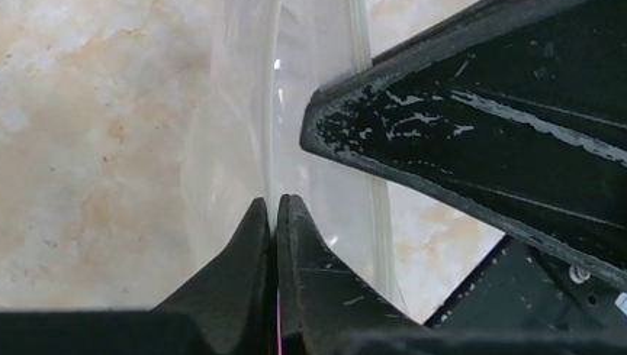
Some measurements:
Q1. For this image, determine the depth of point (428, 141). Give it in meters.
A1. 0.138 meters

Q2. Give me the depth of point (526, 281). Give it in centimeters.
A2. 43.7 centimeters

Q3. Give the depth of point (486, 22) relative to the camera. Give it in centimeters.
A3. 12.3 centimeters

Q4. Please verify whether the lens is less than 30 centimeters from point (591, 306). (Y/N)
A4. N

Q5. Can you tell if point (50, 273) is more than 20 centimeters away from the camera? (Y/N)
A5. Y

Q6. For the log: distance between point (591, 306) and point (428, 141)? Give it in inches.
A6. 14.3 inches

